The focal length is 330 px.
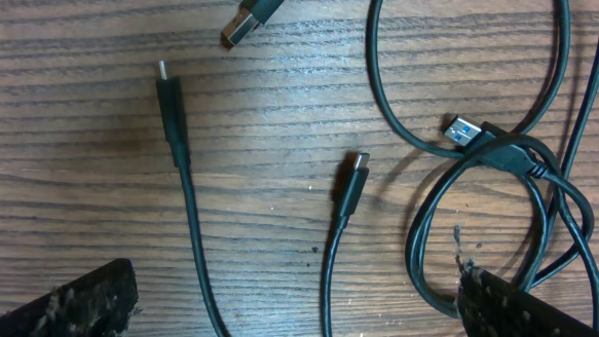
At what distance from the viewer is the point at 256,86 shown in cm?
13.7

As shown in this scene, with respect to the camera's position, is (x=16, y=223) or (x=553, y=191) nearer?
(x=16, y=223)

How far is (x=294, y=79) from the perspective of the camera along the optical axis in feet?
0.457

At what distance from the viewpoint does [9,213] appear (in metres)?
0.130

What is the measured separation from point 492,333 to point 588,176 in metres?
0.154

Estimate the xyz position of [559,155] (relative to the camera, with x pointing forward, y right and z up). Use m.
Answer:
(0.174, 0.138, 0.007)

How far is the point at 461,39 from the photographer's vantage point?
14.9 centimetres

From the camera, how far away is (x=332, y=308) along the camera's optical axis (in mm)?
168

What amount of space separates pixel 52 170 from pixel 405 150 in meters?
0.149

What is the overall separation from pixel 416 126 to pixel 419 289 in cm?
8.1

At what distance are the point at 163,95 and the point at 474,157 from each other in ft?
0.442

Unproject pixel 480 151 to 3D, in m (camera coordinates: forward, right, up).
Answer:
(0.148, 0.081, 0.008)

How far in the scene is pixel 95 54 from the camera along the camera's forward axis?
123mm

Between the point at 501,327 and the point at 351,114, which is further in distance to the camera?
the point at 351,114

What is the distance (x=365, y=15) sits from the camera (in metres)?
0.139

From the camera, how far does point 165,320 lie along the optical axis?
153mm

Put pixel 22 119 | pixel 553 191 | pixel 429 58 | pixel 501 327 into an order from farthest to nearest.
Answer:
1. pixel 553 191
2. pixel 429 58
3. pixel 22 119
4. pixel 501 327
